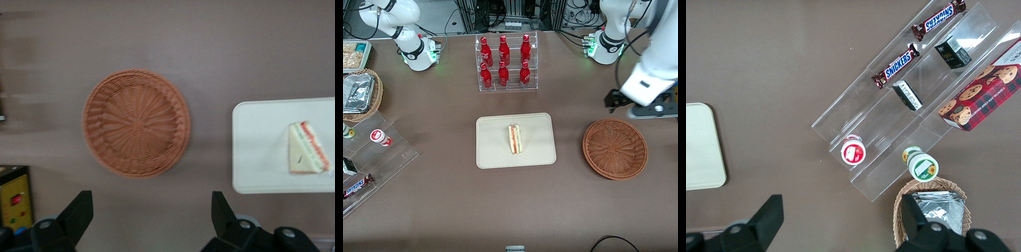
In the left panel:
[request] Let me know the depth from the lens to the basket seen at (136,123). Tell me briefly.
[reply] The basket seen at (136,123) sits about 583 millimeters away.
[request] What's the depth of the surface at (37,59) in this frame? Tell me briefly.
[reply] Looks like 591 millimeters.
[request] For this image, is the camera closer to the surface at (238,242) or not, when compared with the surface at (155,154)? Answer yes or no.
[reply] Yes.
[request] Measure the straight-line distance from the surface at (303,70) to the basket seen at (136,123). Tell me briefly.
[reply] About 477 millimeters apart.
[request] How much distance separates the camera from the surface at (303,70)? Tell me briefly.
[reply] Approximately 538 millimeters.
